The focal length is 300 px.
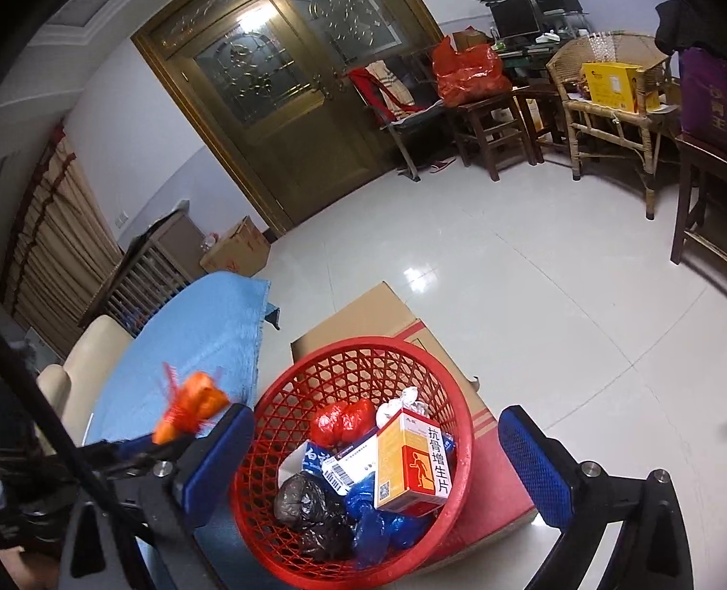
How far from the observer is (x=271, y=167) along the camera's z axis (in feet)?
7.785

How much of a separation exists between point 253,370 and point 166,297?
7.475 feet

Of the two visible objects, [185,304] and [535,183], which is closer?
[185,304]

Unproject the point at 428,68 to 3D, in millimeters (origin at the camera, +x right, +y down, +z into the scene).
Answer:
(530, -1952, 1936)

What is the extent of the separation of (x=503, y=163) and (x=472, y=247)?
86.8 centimetres

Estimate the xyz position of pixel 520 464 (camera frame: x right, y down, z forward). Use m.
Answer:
(0.056, 0.059, 0.082)

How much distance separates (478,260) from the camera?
1176mm

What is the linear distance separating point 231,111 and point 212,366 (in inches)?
99.54

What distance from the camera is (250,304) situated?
16.71 inches

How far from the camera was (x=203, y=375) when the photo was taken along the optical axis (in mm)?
205

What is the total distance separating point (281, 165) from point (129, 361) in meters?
2.178

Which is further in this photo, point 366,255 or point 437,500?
point 366,255

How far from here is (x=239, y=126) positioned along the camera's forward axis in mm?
2089

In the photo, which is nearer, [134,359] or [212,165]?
[134,359]

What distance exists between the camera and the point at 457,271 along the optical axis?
47.08 inches

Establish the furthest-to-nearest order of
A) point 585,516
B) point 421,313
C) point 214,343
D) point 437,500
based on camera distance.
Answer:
point 421,313 > point 214,343 > point 437,500 > point 585,516

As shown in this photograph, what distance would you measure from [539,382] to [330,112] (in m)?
2.471

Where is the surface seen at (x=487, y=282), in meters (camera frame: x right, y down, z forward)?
(0.475, -0.053, 1.071)

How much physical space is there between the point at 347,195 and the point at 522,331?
2.181 meters

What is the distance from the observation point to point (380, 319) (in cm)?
52.0

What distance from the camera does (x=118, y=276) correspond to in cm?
180.6

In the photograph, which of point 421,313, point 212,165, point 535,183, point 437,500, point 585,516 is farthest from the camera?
point 212,165

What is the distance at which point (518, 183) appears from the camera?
1.427 meters
